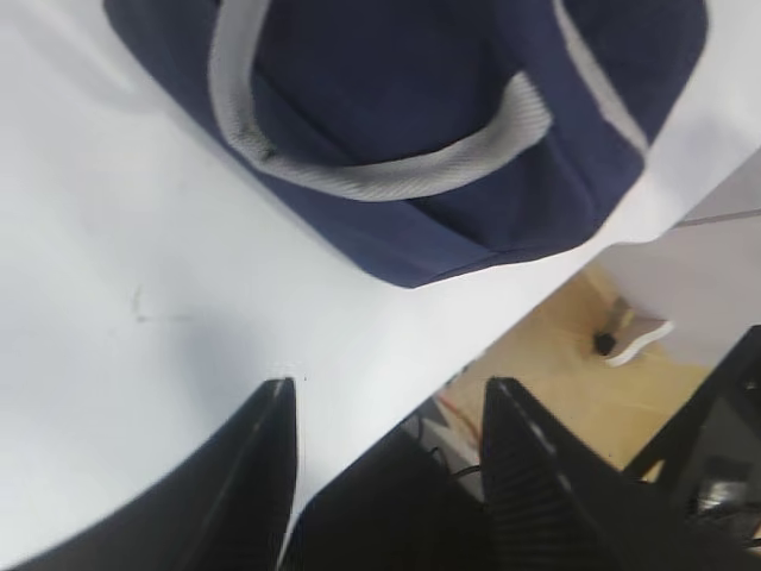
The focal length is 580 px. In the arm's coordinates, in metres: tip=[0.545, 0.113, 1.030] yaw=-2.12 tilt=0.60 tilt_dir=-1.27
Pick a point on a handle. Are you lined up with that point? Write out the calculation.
Handle: pixel (392, 173)
Going straight down, the gripper lands at: (212, 346)
Gap right in the image ≈ 0.041 m
Gap up in the image ≈ 0.074 m
Image right, in the arm's axes = (cos(yaw), sin(yaw)) = (cos(-2.12), sin(-2.12)) = (-0.522, -0.853)
Image up, in the arm's axes = (-sin(yaw), cos(yaw)) = (0.853, -0.522)
Move = gap right · image right + gap up · image up = 0.041 · (-0.522, -0.853) + 0.074 · (0.853, -0.522) = (0.042, -0.074) m
Target = tip + move = (0.545, 0.113) + (0.042, -0.074) = (0.587, 0.039) m
Length of the move = √(0.042² + (-0.074)²) = 0.085 m
Lined up (within 0.02 m)? 0.085 ≥ 0.02, so no
